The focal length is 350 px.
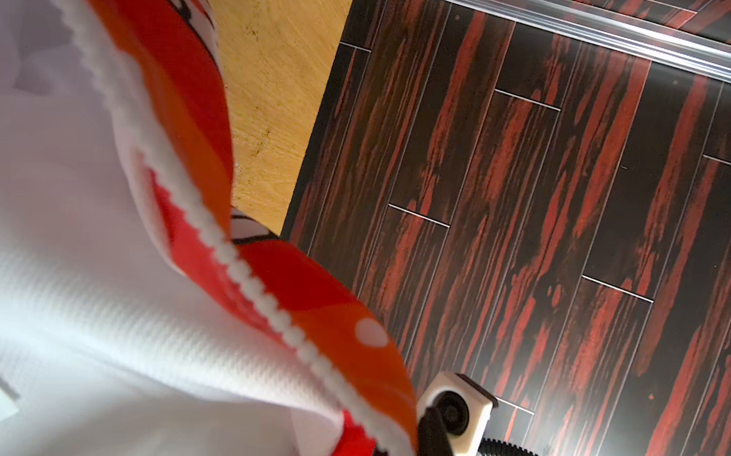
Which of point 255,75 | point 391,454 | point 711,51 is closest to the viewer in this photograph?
point 391,454

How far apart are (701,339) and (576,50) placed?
1.533ft

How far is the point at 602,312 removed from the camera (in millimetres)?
513

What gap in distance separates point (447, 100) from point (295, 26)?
259 mm

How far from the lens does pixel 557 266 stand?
53.1 centimetres

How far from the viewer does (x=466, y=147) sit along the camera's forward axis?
570 mm

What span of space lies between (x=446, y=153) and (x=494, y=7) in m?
0.236

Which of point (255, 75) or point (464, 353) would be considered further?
point (464, 353)

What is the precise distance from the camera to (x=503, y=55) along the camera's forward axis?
0.558 m

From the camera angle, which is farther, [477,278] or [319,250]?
[319,250]

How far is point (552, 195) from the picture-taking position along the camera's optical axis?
0.534 m

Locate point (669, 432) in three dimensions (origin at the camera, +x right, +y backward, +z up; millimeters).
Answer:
(476, -488, -300)

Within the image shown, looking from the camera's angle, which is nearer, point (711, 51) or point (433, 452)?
point (433, 452)

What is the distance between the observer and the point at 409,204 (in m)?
0.595

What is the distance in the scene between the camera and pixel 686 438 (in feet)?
1.580

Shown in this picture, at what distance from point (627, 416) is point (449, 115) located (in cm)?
53.6

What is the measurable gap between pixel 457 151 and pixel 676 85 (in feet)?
1.154

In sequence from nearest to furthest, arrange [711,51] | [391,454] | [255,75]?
[391,454] → [255,75] → [711,51]

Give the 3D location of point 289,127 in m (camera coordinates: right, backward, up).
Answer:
(-0.103, -0.517, 0.133)

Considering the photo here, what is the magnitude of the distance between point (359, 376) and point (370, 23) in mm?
646

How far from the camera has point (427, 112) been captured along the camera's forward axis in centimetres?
58.8

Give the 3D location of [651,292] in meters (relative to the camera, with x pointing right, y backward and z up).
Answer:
(0.448, -0.495, -0.095)

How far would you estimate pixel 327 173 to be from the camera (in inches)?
24.95
